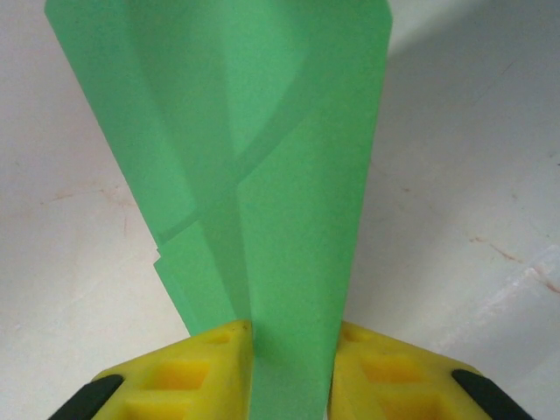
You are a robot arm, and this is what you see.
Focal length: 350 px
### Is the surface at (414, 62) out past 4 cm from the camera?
yes

